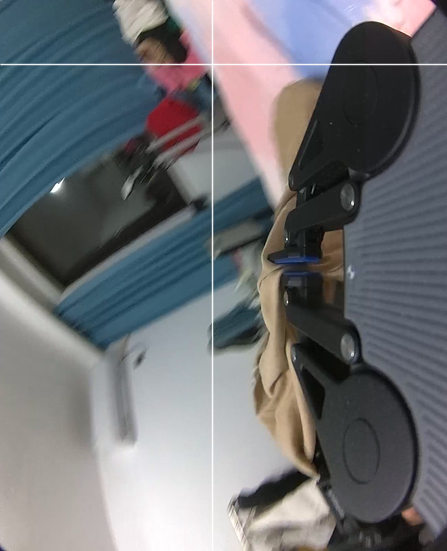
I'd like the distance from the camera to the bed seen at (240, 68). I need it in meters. 0.41 m.
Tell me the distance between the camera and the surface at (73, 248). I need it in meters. 1.96 m.
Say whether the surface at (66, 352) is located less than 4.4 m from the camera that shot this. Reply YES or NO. YES.
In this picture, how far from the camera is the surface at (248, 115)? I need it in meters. 0.55 m.
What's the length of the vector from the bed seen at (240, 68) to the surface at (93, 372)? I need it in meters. 2.43 m.
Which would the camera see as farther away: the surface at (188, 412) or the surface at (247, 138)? The surface at (188, 412).
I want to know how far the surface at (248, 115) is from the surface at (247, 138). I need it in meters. 0.09 m.
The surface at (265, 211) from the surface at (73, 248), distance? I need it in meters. 1.61 m.
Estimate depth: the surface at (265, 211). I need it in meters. 1.85 m.
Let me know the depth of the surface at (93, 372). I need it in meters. 2.05 m.
